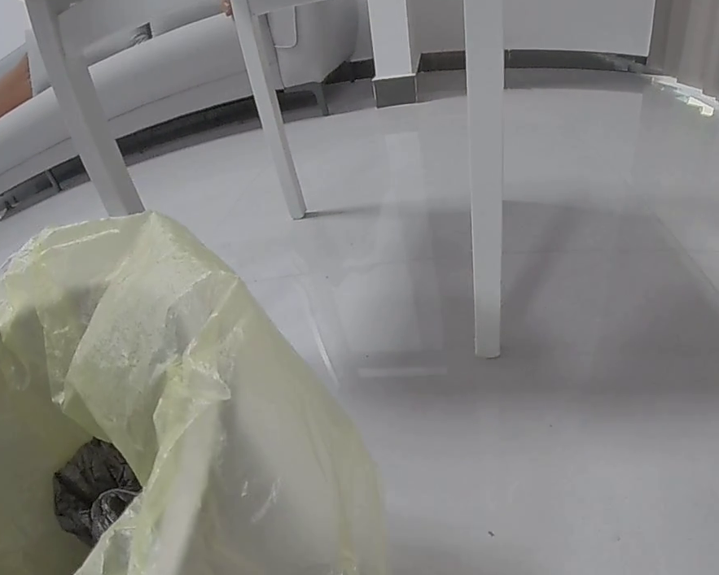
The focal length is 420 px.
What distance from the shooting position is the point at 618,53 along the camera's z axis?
5.909 ft

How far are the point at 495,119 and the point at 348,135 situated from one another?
3.222 ft

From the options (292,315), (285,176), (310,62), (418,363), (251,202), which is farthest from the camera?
(310,62)

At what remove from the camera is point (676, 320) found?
1.328 feet

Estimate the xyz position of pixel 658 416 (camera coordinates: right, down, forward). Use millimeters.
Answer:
(270, 106, 309)

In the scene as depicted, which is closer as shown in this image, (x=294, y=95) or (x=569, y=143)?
(x=569, y=143)

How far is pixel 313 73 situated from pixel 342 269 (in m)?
1.039

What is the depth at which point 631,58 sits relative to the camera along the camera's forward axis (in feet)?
5.896

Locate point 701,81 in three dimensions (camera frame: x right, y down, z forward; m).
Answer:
(1.268, -0.938, 1.332)

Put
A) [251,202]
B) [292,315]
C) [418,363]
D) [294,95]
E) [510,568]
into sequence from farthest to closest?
1. [294,95]
2. [251,202]
3. [292,315]
4. [418,363]
5. [510,568]

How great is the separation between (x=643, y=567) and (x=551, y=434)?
0.457ft

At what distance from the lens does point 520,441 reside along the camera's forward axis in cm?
32.7

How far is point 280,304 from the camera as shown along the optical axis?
58.5 centimetres

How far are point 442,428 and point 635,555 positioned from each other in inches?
7.81

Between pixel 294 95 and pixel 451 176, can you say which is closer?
pixel 451 176

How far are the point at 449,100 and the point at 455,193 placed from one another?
0.801 metres

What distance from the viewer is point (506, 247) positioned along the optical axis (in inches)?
23.18

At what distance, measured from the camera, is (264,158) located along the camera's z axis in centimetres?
120.9

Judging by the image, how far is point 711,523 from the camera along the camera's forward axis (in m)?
0.214

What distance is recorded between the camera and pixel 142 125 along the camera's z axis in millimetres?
1531

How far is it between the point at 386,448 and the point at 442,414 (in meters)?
0.062

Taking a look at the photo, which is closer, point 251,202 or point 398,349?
point 398,349

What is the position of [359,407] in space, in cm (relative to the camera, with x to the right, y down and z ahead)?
(-0.2, 11.4, 40.5)
